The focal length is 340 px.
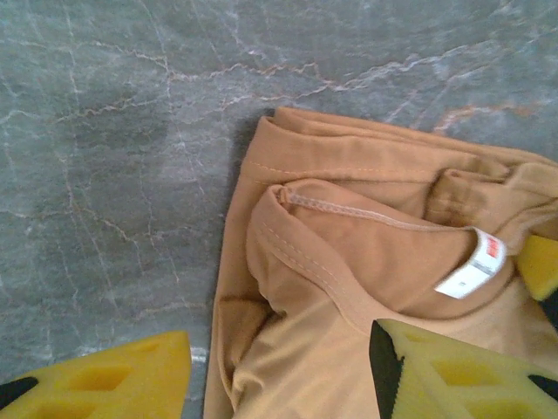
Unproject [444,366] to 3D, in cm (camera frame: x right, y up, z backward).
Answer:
(3.4, -3.1, -6.7)

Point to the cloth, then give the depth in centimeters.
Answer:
[366, 253], 13.6 centimeters

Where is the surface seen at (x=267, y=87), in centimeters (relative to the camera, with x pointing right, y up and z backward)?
(-0.3, 4.5, -12.5)

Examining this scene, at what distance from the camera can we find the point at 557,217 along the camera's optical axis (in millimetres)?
183

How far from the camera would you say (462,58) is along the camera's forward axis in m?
0.158

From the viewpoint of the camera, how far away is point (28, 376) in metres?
0.064

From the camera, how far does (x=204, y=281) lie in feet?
0.433

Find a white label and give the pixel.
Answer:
(475, 266)

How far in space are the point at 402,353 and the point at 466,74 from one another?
0.145 meters

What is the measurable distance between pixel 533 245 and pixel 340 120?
0.132 m

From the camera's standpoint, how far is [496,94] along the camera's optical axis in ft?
0.565

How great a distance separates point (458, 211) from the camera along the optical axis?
0.524 feet

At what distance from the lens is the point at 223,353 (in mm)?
135

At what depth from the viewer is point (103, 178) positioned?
0.110 m

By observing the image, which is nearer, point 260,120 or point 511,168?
point 260,120

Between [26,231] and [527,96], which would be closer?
[26,231]

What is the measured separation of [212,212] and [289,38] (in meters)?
0.069

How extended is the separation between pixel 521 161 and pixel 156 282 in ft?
0.617

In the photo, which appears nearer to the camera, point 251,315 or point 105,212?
point 105,212
